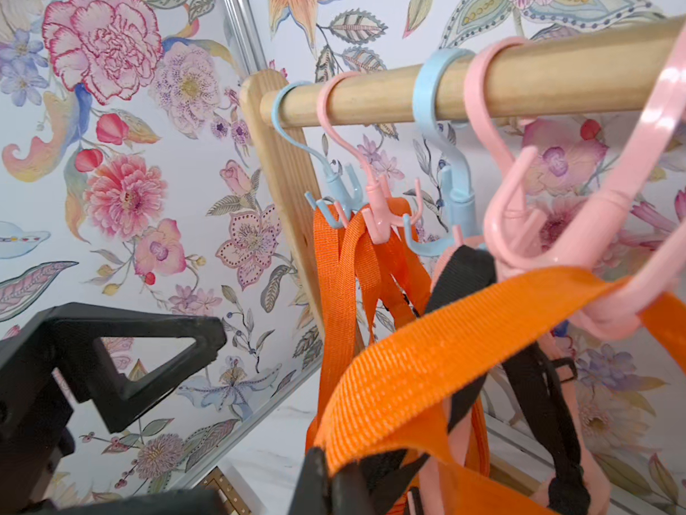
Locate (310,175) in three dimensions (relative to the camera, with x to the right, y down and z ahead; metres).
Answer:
(-0.032, -0.073, 0.358)

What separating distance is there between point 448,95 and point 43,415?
234 millimetres

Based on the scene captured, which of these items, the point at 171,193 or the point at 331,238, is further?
the point at 171,193

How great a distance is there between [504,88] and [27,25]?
617mm

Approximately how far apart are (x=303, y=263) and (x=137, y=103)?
422mm

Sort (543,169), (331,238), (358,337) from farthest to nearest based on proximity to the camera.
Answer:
1. (543,169)
2. (331,238)
3. (358,337)

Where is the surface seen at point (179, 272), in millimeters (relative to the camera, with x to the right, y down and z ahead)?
(-300, 26, 676)

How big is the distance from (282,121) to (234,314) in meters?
0.547

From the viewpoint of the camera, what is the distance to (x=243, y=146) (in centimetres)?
71.3

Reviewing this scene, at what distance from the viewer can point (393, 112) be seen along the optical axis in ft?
0.733

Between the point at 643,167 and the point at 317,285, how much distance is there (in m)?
0.294

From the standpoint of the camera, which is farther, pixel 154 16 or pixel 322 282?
pixel 154 16

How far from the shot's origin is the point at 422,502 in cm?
33.2

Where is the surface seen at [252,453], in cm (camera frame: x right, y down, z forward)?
(-17.5, 34.9, 71.5)

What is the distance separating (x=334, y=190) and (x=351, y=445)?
251 millimetres

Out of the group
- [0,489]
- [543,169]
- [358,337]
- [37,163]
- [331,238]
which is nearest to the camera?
[0,489]

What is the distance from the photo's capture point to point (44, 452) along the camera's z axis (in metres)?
0.157

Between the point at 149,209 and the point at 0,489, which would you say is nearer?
the point at 0,489

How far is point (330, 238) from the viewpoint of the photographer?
0.327 metres

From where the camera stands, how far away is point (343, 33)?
54.0 centimetres

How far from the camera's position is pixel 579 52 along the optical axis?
0.152 m

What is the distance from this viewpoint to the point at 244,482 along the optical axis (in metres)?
0.667

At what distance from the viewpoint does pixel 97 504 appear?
9.2 centimetres
